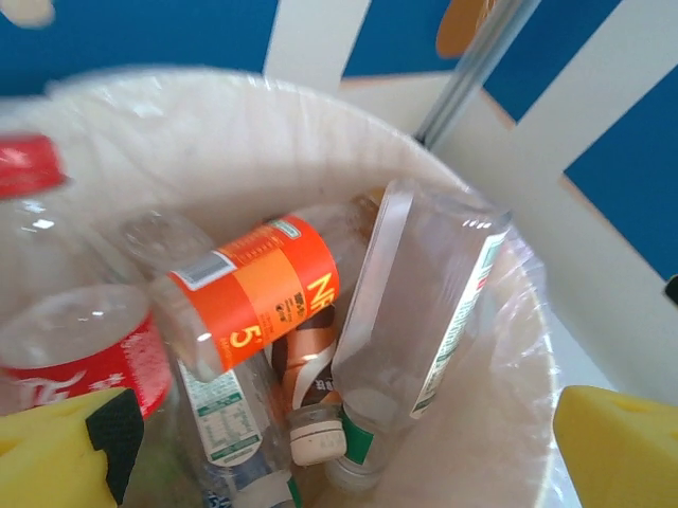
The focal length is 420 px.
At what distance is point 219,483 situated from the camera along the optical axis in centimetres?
23.8

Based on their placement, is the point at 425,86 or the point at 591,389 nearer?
the point at 591,389

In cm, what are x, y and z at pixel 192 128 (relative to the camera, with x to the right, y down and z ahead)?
(-8.0, -6.8, 22.5)

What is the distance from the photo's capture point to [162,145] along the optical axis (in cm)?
22.5

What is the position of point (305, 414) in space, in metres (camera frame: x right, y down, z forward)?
(-0.020, 0.095, 0.245)

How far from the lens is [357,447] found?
257 millimetres

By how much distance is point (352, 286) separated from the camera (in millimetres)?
249

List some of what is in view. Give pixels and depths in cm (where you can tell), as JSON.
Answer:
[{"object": "orange-labelled bottle", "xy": [261, 291], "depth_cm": 20.4}, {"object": "plastic bottles", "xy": [306, 360], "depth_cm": 25.9}, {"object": "red-labelled bottle", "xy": [90, 355], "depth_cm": 17.0}, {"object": "tall clear bottle", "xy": [424, 307]}]

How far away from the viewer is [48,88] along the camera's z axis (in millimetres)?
388

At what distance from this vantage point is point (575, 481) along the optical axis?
0.285 ft

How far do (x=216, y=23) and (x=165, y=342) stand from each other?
35.5 centimetres

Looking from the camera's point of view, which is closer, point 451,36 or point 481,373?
point 481,373

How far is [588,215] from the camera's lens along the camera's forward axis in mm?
644

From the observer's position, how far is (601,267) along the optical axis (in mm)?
651

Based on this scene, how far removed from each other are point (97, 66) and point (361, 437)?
40.8 cm

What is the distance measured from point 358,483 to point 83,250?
0.216 m

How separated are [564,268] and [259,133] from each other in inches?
24.74

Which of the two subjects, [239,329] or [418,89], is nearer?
[239,329]
